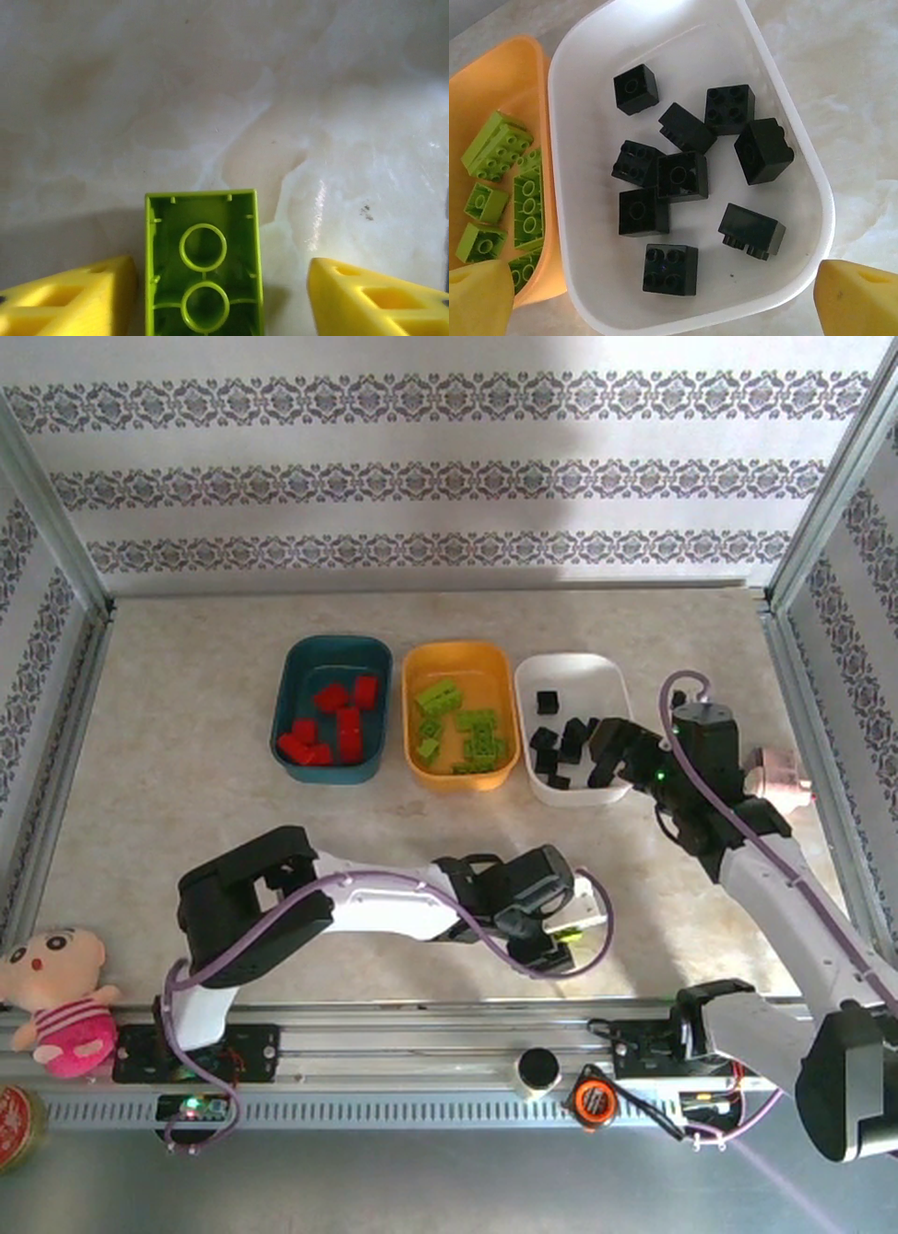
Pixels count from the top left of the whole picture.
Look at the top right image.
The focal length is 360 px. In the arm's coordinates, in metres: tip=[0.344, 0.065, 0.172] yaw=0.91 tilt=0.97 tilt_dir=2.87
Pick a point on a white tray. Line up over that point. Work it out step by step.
White tray: pixel (681, 27)
Going straight down, the gripper lands at: (761, 288)
Error right in the picture ≈ -0.057 m
Error up in the picture ≈ 0.214 m
Picture right, in the arm's axes = (cos(yaw), sin(yaw)) = (cos(0.91), sin(0.91)) = (0.614, 0.790)
Picture up, in the arm's axes = (-sin(yaw), cos(yaw)) = (-0.790, 0.614)
Move = error right × picture right + error up × picture up = -0.057 × (0.614, 0.790) + 0.214 × (-0.790, 0.614) = (-0.204, 0.086) m
Target = tip + move = (0.344, 0.065) + (-0.204, 0.086) = (0.140, 0.151) m
Length of the move = √((-0.204)² + 0.086²) = 0.221 m
Lined up to begin with (within 0.02 m)? 0.221 ≥ 0.02, so no
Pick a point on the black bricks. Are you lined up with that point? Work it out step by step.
Black bricks: pixel (681, 174)
Going straight down, the gripper lands at: (761, 288)
Error right in the picture ≈ -0.057 m
Error up in the picture ≈ 0.077 m
Picture right, in the arm's axes = (cos(yaw), sin(yaw)) = (cos(0.91), sin(0.91)) = (0.614, 0.790)
Picture up, in the arm's axes = (-sin(yaw), cos(yaw)) = (-0.790, 0.614)
Move = error right × picture right + error up × picture up = -0.057 × (0.614, 0.790) + 0.077 × (-0.790, 0.614) = (-0.096, 0.002) m
Target = tip + move = (0.344, 0.065) + (-0.096, 0.002) = (0.248, 0.067) m
Length of the move = √((-0.096)² + 0.002²) = 0.096 m
Lined up (within 0.02 m)? 0.096 ≥ 0.02, so no
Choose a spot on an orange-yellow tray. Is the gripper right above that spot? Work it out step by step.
Orange-yellow tray: pixel (451, 101)
Going straight down, the gripper lands at: (761, 288)
Error right in the picture ≈ -0.307 m
Error up in the picture ≈ 0.191 m
Picture right, in the arm's axes = (cos(yaw), sin(yaw)) = (cos(0.91), sin(0.91)) = (0.614, 0.790)
Picture up, in the arm's axes = (-sin(yaw), cos(yaw)) = (-0.790, 0.614)
Move = error right × picture right + error up × picture up = -0.307 × (0.614, 0.790) + 0.191 × (-0.790, 0.614) = (-0.339, -0.125) m
Target = tip + move = (0.344, 0.065) + (-0.339, -0.125) = (0.005, -0.060) m
Length of the move = √((-0.339)² + (-0.125)²) = 0.361 m
Lined up (within 0.02 m)? 0.361 ≥ 0.02, so no
